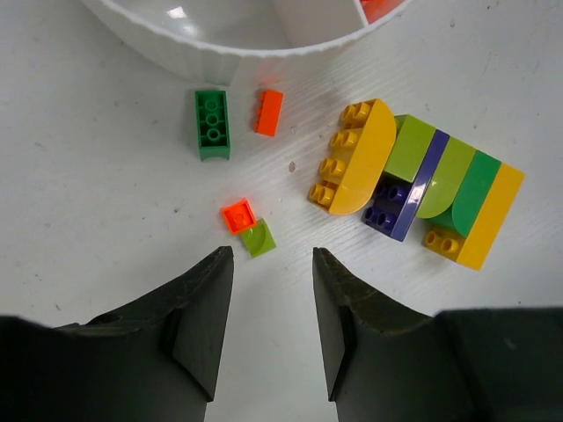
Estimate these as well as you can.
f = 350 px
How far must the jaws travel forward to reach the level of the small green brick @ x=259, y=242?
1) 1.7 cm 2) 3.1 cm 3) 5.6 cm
2
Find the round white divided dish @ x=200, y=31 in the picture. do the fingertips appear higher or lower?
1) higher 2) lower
2
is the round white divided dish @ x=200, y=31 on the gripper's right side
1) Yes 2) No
2
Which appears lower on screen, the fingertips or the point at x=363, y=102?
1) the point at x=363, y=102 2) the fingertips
2
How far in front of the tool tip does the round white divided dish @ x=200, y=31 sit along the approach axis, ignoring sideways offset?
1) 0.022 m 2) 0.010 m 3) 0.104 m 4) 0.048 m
3
